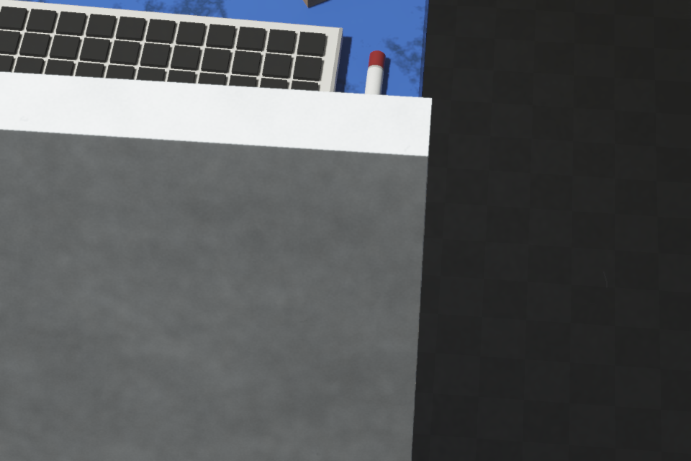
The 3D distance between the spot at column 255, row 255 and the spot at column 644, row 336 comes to 114 cm.
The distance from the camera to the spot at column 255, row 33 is 101 cm.
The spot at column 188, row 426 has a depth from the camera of 63 cm.
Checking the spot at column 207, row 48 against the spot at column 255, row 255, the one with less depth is the spot at column 255, row 255.
